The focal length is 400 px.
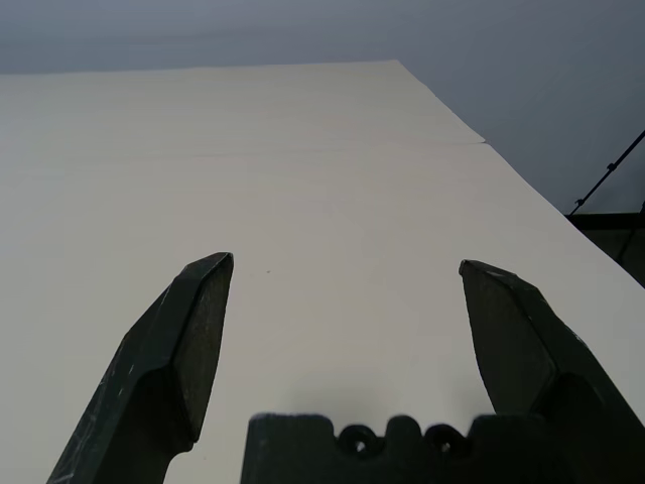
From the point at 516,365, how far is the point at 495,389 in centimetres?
1.2

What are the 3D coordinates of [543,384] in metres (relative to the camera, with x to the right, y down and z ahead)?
(0.046, 0.029, 0.080)

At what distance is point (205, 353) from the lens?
0.321ft

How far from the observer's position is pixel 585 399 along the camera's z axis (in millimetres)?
73

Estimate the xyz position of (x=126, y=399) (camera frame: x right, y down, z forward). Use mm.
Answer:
(-32, 27, 67)

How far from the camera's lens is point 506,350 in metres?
0.096

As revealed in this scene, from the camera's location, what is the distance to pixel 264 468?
5.2 cm

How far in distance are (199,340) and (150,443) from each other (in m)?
0.024

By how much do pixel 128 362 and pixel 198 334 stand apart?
0.020 metres

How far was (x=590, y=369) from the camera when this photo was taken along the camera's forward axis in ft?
0.246

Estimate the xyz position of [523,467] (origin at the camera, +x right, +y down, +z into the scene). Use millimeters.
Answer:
(29, 32, 55)

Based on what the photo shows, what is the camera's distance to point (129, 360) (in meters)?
0.074

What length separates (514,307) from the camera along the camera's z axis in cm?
9.4

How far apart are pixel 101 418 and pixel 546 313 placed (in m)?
0.092

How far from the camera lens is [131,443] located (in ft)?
0.222

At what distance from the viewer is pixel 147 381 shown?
72 mm
